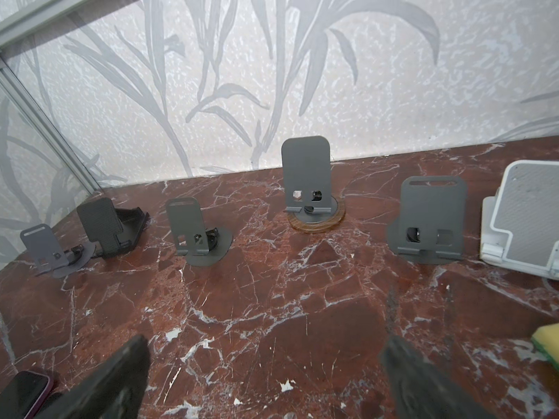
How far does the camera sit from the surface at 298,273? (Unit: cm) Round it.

32 cm

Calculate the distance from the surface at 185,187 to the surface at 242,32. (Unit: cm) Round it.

34 cm

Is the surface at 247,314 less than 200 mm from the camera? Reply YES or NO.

NO

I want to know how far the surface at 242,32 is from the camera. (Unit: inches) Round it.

17 in

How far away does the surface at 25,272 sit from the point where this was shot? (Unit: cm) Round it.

47 cm

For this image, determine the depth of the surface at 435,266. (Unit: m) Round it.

0.29 m

